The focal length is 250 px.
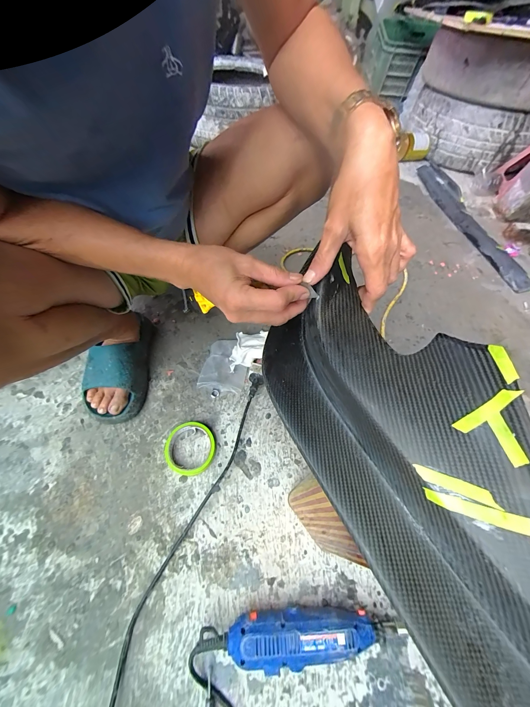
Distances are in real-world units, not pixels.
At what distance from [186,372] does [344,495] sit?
0.437 m

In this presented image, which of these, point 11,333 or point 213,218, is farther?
point 213,218

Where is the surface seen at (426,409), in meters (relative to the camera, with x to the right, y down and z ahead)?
(0.135, 0.047, 0.213)

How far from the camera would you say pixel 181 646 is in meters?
0.346

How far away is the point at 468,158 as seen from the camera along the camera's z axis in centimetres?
118.7

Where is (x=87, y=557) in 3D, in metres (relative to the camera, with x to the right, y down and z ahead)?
(-0.272, 0.312, 0.389)

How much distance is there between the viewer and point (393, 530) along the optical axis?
0.207 metres

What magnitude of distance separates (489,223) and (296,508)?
127.8 cm

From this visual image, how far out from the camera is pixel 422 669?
347 millimetres

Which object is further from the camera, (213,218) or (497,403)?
(213,218)

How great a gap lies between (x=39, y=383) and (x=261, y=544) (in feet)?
1.793

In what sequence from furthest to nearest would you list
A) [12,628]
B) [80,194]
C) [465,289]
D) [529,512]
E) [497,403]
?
[465,289] → [12,628] → [80,194] → [497,403] → [529,512]

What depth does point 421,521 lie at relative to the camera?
0.667ft

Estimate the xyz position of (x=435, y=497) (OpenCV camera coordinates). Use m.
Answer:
(0.124, 0.105, 0.185)

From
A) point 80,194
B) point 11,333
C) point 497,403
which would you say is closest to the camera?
point 497,403

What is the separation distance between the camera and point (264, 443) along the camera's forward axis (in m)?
0.496

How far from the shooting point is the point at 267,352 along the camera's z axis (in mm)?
303

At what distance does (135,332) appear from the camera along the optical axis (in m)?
0.528

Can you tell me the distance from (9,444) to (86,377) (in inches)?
6.81

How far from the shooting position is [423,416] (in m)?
0.211

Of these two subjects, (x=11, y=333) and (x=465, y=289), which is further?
(x=465, y=289)

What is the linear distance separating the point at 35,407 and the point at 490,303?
118.4cm

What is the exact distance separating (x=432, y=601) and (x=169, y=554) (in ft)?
1.208
